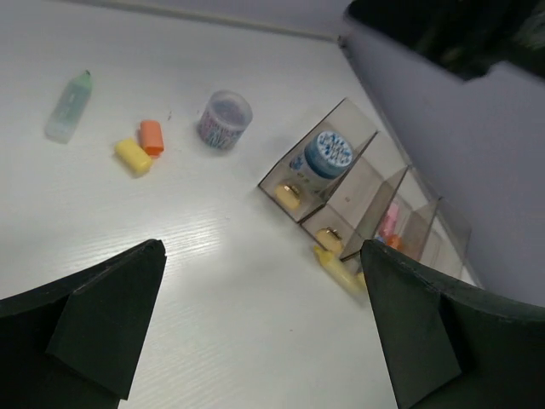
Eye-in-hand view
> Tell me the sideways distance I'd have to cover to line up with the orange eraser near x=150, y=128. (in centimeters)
14.3 centimeters to the left, roughly.
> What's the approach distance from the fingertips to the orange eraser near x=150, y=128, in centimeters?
Roughly 24.4 centimeters ahead of the tips.
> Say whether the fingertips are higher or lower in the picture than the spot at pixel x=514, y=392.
In the picture, the fingertips appear higher than the spot at pixel x=514, y=392.
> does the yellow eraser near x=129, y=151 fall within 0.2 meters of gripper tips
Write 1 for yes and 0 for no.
0
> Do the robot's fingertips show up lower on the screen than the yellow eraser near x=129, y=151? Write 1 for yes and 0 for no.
1.
